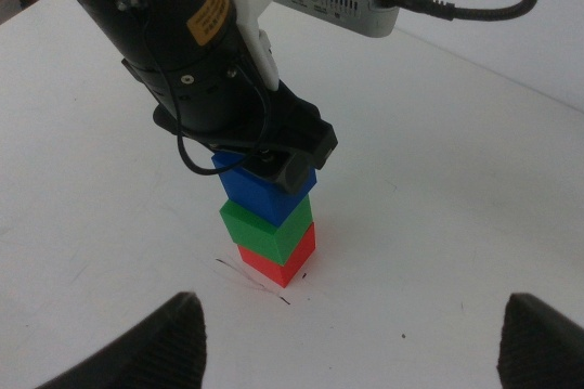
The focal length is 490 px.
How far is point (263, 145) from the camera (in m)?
0.270
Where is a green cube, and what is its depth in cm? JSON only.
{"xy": [270, 240], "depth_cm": 37.8}
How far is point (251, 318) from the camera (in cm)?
43.6
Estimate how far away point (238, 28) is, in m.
0.221
